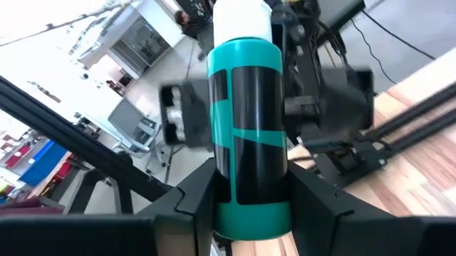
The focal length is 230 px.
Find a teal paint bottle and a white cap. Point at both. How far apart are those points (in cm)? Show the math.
Teal paint bottle: at (244, 60), depth ≈ 9.2 cm
White cap: at (241, 15), depth ≈ 9.7 cm
Gap across the image ≈ 2.1 cm
Depth gap = 9.7 - 9.2 = 0.5 cm
Total distance = √(gap across the image² + depth gap²) = √(2.1² + 0.5²) = 2.2 cm
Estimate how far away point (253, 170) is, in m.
0.087
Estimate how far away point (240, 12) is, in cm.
9.7
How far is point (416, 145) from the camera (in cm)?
46.5
